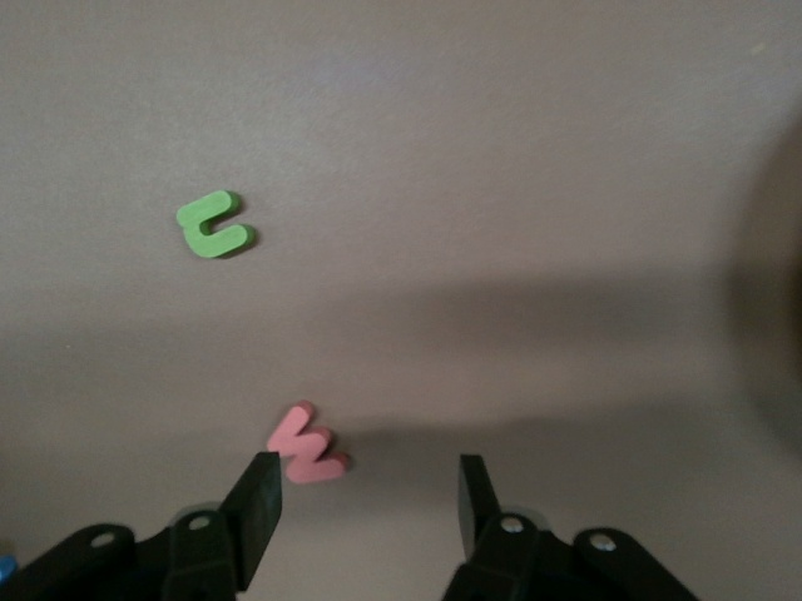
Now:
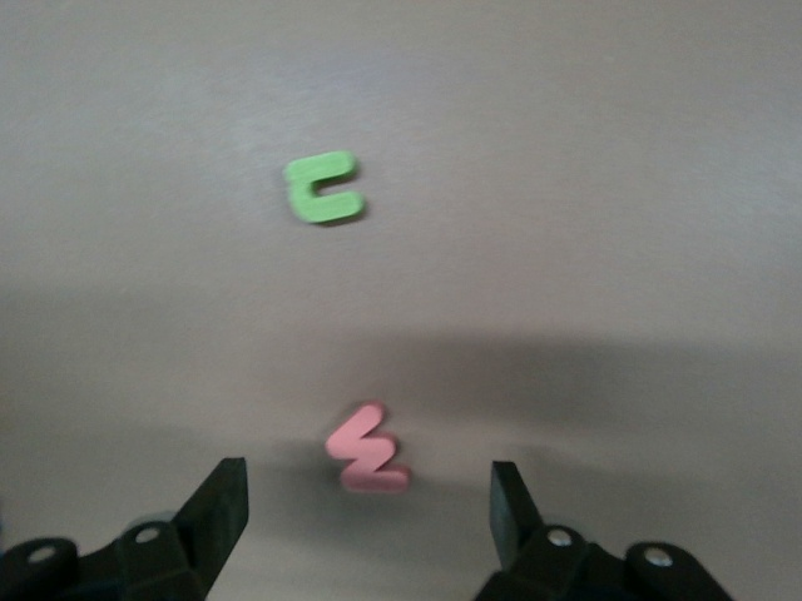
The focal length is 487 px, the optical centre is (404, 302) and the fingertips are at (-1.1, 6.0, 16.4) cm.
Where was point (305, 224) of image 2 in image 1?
[206, 260]
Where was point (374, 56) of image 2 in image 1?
[234, 98]
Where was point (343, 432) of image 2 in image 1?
[280, 433]
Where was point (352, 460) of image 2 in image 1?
[293, 456]
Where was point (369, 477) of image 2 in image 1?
[310, 468]
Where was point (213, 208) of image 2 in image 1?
[125, 260]
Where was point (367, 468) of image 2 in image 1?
[307, 461]
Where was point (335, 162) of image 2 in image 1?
[217, 201]
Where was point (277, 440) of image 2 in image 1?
[228, 448]
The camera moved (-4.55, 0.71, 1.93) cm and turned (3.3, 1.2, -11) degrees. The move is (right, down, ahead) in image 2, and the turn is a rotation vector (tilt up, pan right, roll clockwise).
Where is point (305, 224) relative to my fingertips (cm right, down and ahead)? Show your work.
In image 1: (206, 260)
Lens distortion: small
Without the rotation = (206, 260) rotated by (-3.3, -1.2, 11) degrees = (204, 250)
Disparity in x = 204 - 305 = -101 px
Pixels from centre = 204 - 404 = -200 px
Depth = (focal length * move right - pixels from centre * move ahead) / disparity = (487 * (-4.55) - (-200) * 1.93) / (-101) = (-2215.85 - (-386)) / (-101) = -1829.85 / (-101) = 18.1 cm
Right of the camera = (x - centre x) * depth / focal length = (305 - 404) * 18.1 / 487 = -3.7 cm
Down from the camera = (y - centre y) * depth / focal length = (224 - 302) * 18.1 / 487 = -2.9 cm
Offset = (right, down, depth) - fingertips = (-3.7, -2.9, 18.1) - (-1.1, 6.0, 16.4) = (-2.6, -8.9, 1.7) cm
Between the fingers? no
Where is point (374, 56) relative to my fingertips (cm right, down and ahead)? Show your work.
In image 1: (234, 98)
Lens distortion: small
Without the rotation = (234, 98) rotated by (-3.3, -1.2, 11) degrees = (266, 100)
Disparity in x = 266 - 374 = -108 px
Pixels from centre = 266 - 404 = -138 px
Depth = (focal length * move right - pixels from centre * move ahead) / disparity = (487 * (-4.55) - (-138) * 1.93) / (-108) = (-2215.85 - (-266.34)) / (-108) = -1949.51 / (-108) = 18.1 cm
Right of the camera = (x - centre x) * depth / focal length = (374 - 404) * 18.1 / 487 = -1.1 cm
Down from the camera = (y - centre y) * depth / focal length = (56 - 302) * 18.1 / 487 = -9.1 cm
Offset = (right, down, depth) - fingertips = (-1.1, -9.1, 18.1) - (-1.1, 6.0, 16.4) = (0.0, -15.1, 1.7) cm
Between the fingers? no
